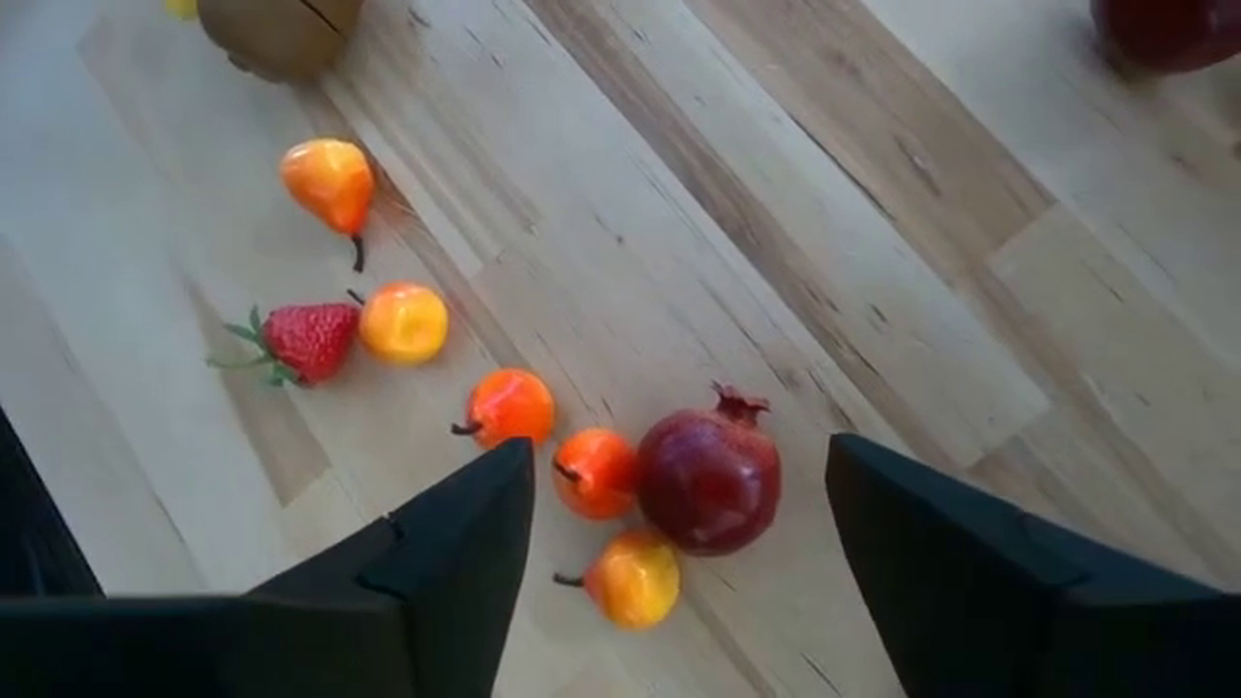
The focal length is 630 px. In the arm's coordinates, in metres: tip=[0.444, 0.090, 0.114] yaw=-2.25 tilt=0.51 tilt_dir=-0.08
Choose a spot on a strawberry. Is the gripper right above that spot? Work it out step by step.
Strawberry: pixel (307, 340)
Spot straight below the gripper: (757, 425)
Offset right in the picture ≈ -0.167 m
Offset up in the picture ≈ 0.030 m
Picture right, in the arm's axes = (cos(yaw), sin(yaw)) = (cos(-2.25), sin(-2.25)) = (-0.628, -0.778)
Picture up, in the arm's axes = (-sin(yaw), cos(yaw)) = (0.778, -0.628)
Move = offset right × picture right + offset up × picture up = -0.167 × (-0.628, -0.778) + 0.030 × (0.778, -0.628) = (0.128, 0.111) m
New position = tip + move = (0.444, 0.090) + (0.128, 0.111) = (0.572, 0.201) m
Length of the move = √(0.128² + 0.111²) = 0.169 m
Lined up (within 0.02 m)? 0.169 ≥ 0.02, so no
